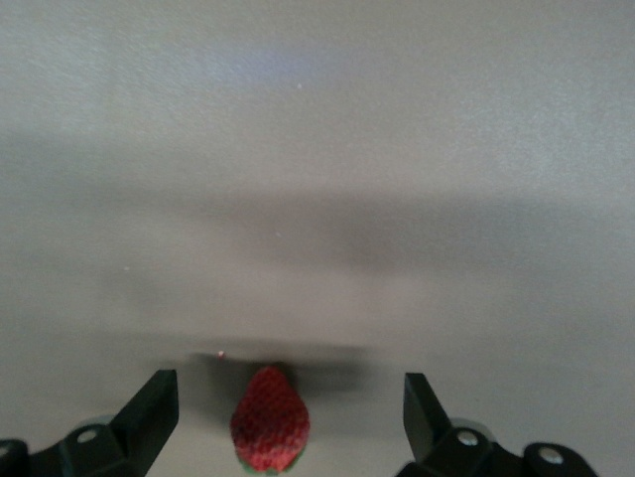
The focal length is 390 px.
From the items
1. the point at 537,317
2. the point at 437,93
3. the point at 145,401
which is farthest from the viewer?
the point at 537,317

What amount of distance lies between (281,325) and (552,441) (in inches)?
5.61

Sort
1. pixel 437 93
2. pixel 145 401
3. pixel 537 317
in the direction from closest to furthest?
pixel 145 401, pixel 437 93, pixel 537 317

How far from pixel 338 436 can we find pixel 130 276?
0.116 meters

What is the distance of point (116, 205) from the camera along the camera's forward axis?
0.148 metres

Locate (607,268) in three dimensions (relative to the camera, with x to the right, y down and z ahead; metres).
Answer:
(0.124, 0.012, 0.164)

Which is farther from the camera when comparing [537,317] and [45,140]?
[537,317]

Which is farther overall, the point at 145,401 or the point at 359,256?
the point at 359,256

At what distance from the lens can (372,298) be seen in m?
0.162

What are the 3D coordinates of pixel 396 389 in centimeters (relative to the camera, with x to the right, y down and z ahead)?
(3.4, 6.7, 17.2)

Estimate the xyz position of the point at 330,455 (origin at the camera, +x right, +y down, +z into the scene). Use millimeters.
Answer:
(5, 101, 178)

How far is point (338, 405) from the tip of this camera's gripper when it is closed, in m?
0.026

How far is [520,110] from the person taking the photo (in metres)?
0.147

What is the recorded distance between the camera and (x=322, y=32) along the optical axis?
0.453 ft

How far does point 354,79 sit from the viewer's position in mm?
142

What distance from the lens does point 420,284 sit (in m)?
0.161

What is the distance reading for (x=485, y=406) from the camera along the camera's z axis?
0.577 feet

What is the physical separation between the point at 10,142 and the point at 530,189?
0.201 m

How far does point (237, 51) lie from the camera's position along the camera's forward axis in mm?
138

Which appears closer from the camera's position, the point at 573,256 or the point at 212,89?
the point at 212,89

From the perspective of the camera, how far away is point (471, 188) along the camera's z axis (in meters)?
0.153

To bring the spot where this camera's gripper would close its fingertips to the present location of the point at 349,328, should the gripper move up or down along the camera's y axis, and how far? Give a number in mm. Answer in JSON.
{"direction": "up", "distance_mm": 22}

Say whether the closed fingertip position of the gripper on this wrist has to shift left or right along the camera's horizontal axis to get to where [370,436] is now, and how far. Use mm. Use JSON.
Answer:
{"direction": "right", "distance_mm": 34}

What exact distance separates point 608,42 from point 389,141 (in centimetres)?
9.0

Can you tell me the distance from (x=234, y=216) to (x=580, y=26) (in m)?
0.149

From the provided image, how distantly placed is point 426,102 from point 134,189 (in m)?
0.116

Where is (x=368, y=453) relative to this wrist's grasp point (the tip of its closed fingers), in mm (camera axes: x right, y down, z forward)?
(34, 40, 15)
